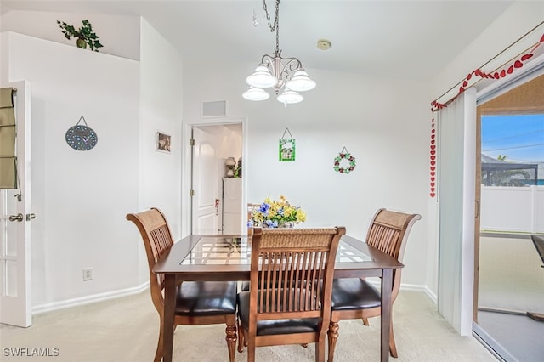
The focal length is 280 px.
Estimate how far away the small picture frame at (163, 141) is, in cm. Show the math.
Opposite edges: (163, 133), (163, 151)
Actual size ≈ 22.8 cm
Size in pixels = 151 - 133 = 18 px
Distance from the camera = focal length × actual size / size in pixels = 280 × 22.8 / 18 = 354.7 cm
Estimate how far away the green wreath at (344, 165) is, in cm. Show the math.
Opposite edges: (333, 163), (355, 163)
Actual size ≈ 27.1 cm
Size in pixels = 355 - 333 = 22 px
Distance from the camera = focal length × actual size / size in pixels = 280 × 27.1 / 22 = 344.9 cm
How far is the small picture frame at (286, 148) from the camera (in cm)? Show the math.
Opposite edges: (287, 138), (287, 161)
Actual size ≈ 28.8 cm
Size in pixels = 161 - 138 = 23 px
Distance from the camera = focal length × actual size / size in pixels = 280 × 28.8 / 23 = 350.6 cm
